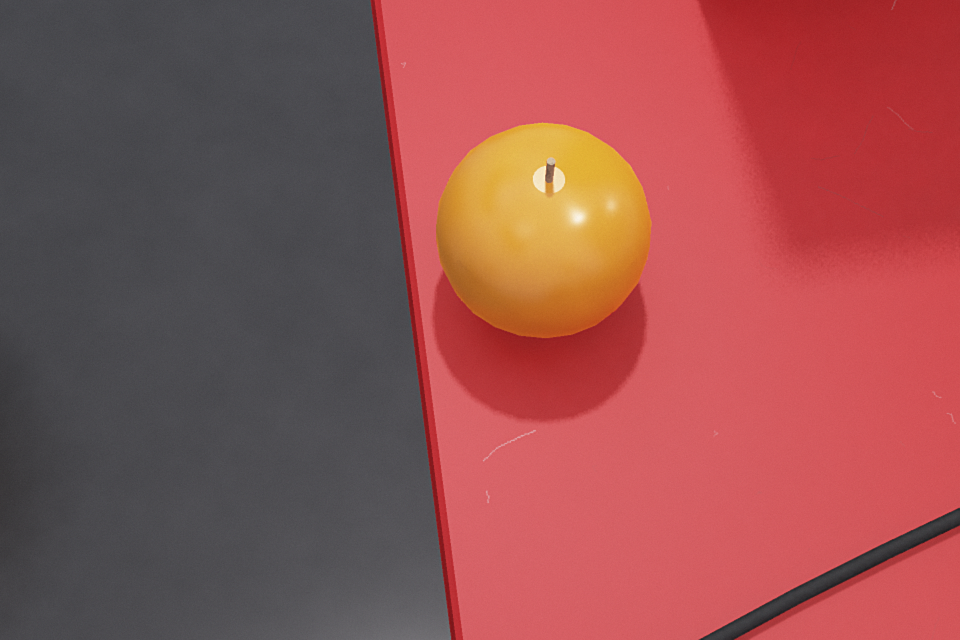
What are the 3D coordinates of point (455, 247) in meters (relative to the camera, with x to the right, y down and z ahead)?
(-0.007, -0.021, 0.605)

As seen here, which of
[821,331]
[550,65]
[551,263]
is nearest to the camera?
[551,263]

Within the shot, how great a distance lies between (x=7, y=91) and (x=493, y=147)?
3.470 feet

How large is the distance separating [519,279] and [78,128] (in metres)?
1.041

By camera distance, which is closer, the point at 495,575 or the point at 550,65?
the point at 495,575

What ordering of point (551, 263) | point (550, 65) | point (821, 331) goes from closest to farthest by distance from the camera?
1. point (551, 263)
2. point (821, 331)
3. point (550, 65)

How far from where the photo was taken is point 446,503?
2.015 feet

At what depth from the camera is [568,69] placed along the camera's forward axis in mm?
687

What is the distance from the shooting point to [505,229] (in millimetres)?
594

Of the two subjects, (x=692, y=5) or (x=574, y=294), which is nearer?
(x=574, y=294)

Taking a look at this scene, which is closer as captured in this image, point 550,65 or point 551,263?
point 551,263

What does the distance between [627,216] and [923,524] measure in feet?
0.421

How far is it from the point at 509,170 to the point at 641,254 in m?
0.048

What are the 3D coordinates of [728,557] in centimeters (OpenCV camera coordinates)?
(7.4, 7.1, 60.9)

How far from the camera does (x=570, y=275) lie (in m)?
0.595

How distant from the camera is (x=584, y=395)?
63.2 cm

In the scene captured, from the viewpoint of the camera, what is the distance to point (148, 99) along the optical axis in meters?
1.591

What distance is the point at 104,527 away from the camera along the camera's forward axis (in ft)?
4.686

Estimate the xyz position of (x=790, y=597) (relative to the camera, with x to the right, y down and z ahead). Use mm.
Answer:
(91, 81, 599)

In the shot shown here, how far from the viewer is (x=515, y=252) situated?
59.3cm

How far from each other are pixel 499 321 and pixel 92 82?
1048mm

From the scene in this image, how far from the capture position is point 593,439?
0.625m

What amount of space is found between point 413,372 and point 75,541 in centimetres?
26.9
